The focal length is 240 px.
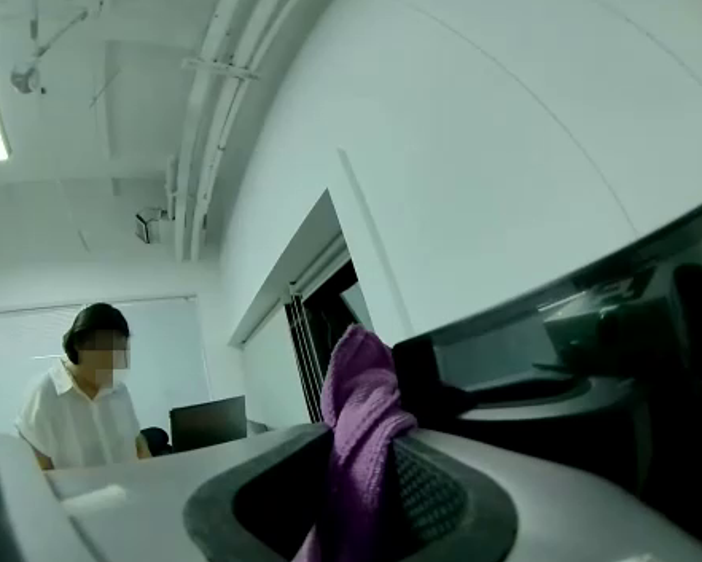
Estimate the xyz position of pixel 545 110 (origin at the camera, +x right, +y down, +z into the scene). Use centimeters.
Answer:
(34.7, -31.5, 31.5)

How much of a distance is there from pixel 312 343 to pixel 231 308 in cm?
117.4

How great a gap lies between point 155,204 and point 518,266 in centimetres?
326.4

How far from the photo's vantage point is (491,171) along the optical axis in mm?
410

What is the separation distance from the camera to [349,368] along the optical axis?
0.102m

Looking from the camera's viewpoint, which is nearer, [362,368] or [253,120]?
[362,368]

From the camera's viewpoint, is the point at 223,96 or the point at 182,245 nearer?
the point at 223,96

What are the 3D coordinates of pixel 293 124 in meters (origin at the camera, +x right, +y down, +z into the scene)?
(-0.281, -0.775, 1.072)

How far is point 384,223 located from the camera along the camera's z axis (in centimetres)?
63.0

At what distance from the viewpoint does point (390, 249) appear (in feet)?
2.016

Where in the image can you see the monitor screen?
(670, 373)

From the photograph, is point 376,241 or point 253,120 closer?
point 376,241

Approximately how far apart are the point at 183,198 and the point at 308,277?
1445 millimetres

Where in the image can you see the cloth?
(358,489)

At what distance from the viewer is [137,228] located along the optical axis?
2.171m

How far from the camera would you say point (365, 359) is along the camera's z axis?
0.104 metres

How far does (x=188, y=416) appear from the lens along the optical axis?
29.0 cm

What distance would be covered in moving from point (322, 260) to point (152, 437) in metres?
1.662

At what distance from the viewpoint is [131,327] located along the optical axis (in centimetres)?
192.7
